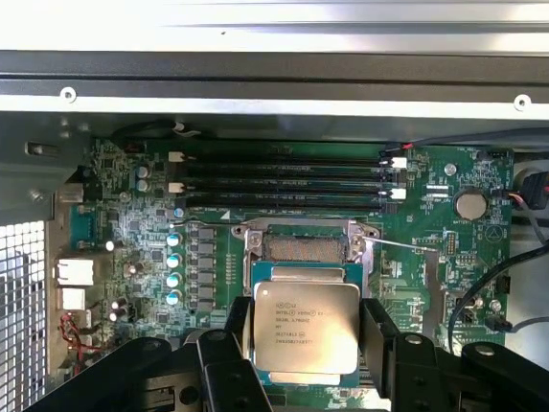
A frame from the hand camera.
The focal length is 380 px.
Q1. Estimate how far the cpu located at <306, 324> lies from the open metal socket located at <304, 246> in the physical scene.
1: 7.6 centimeters 2: 12.4 centimeters
A1. 2: 12.4 centimeters

Q2. in the picture how much farther away the spot at pixel <137, 289> is than the cpu located at <306, 324>
1: 8.6 centimeters 2: 13.4 centimeters 3: 21.0 centimeters
A2. 2: 13.4 centimeters

Q3. From where this photo was taken, how far away is the open metal socket located at <304, 246>?
1: 26.3 centimeters 2: 80.8 centimeters 3: 46.1 centimeters
A3. 1: 26.3 centimeters

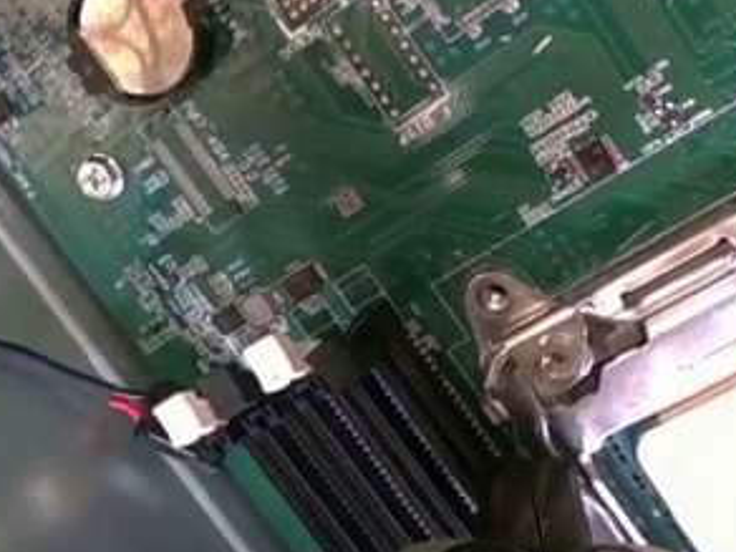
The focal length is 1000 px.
Q4. Estimate how far the coin battery located at <132, 34> lies from the spot at pixel <437, 152> in the physical scene.
1: 5.1 centimeters 2: 3.4 centimeters
A4. 1: 5.1 centimeters

Q5. From where this photo was taken, how far away is the spot at pixel <437, 152>?
1: 15.4 centimeters 2: 7.8 centimeters 3: 2.0 centimeters 4: 3.9 centimeters
A5. 1: 15.4 centimeters

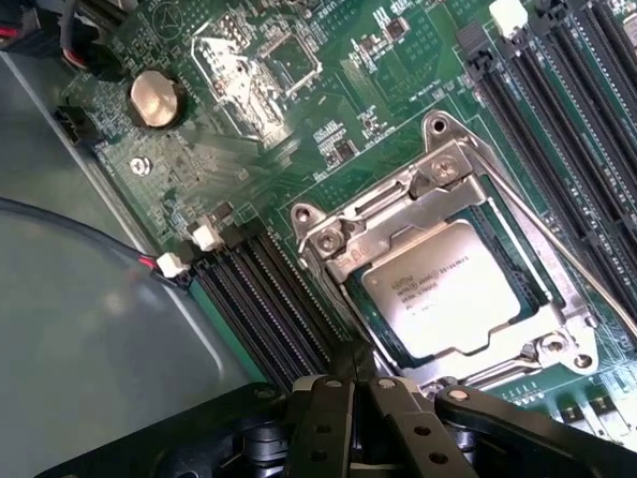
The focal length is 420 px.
Q6. Estimate how far the cpu located at <442, 287> lies from the green motherboard located at <242, 88> in the physical scene.
1: 9.9 centimeters 2: 6.6 centimeters 3: 4.4 centimeters
A6. 1: 9.9 centimeters

Q7. From where this photo was taken, how far away is the round coin battery located at <154, 96>?
1: 10.5 centimeters 2: 15.6 centimeters 3: 23.3 centimeters
A7. 2: 15.6 centimeters

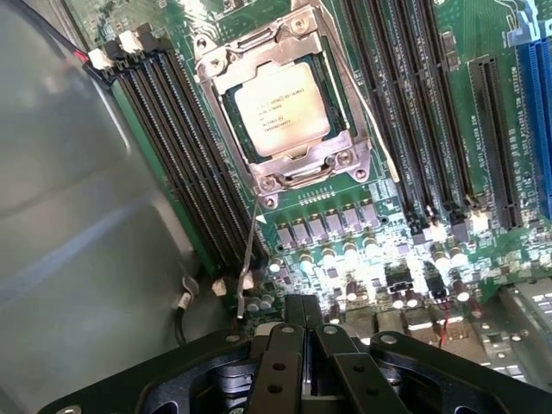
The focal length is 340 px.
Q8. Estimate how far the cpu located at <282, 107> lies from the spot at pixel <435, 52> in the physical scene.
1: 7.8 centimeters 2: 11.5 centimeters
A8. 1: 7.8 centimeters

Q9. From where this photo was taken, how far away is the spot at pixel <458, 226>?
1: 17.6 centimeters 2: 33.6 centimeters 3: 122.1 centimeters 4: 64.0 centimeters
A9. 1: 17.6 centimeters

